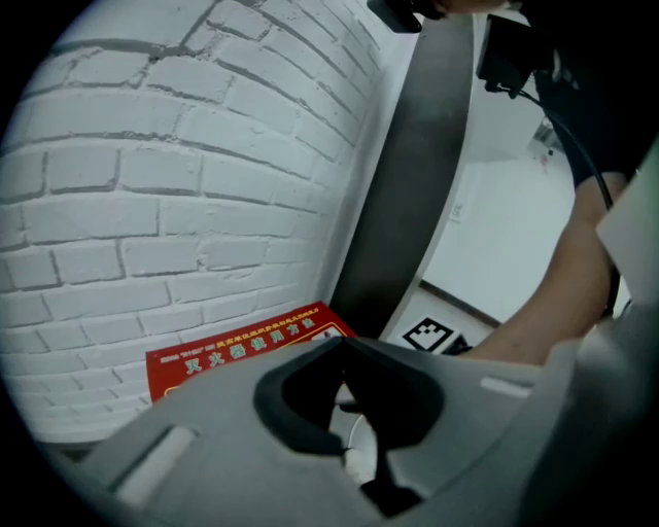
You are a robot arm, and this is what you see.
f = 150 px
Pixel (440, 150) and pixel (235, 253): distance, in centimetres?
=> Measured in 3D, the distance from pixel (440, 150) to pixel (235, 253) is 49.9 centimetres.
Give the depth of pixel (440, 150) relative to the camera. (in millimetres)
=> Seen from the camera, pixel (440, 150) lies at a depth of 277 millimetres.
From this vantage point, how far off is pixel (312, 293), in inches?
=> The distance between the lens and pixel (312, 293) is 18.7 inches.
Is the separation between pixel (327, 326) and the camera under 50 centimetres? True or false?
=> true
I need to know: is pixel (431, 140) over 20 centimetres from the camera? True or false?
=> true
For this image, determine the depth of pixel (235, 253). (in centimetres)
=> The range from the camera to pixel (235, 253) is 25.3 centimetres.
